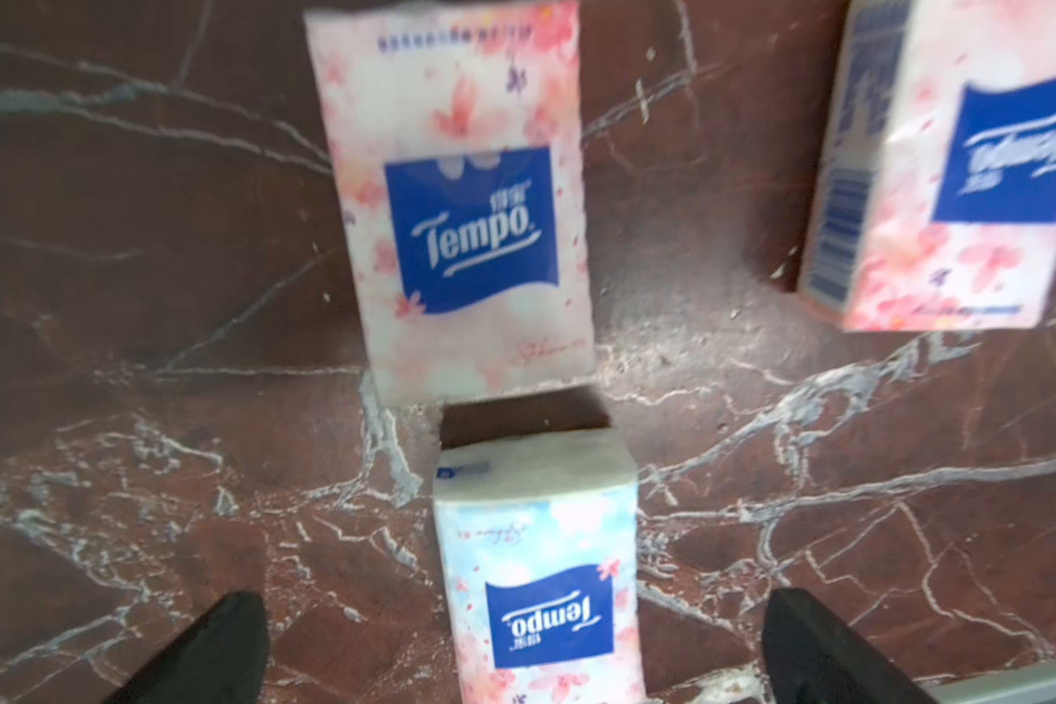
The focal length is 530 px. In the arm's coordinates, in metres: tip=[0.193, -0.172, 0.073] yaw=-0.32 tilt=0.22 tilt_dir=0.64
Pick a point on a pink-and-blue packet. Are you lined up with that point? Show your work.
Pink-and-blue packet: pixel (542, 579)
Spot straight below the gripper: (494, 478)
Offset right in the picture ≈ 0.011 m
Offset up in the picture ≈ -0.025 m
Picture right, in the arm's axes = (cos(yaw), sin(yaw)) = (cos(-0.32), sin(-0.32)) = (0.949, -0.315)
Picture up, in the arm's axes = (-sin(yaw), cos(yaw)) = (0.315, 0.949)
Move = offset right · picture right + offset up · picture up = 0.011 · (0.949, -0.315) + (-0.025) · (0.315, 0.949) = (0.003, -0.027) m
New position = tip + move = (0.193, -0.172) + (0.003, -0.027) = (0.196, -0.199) m
Distance to move = √(0.003² + (-0.027)²) = 0.027 m
Lined up (within 0.02 m)? 0.027 ≥ 0.02, so no
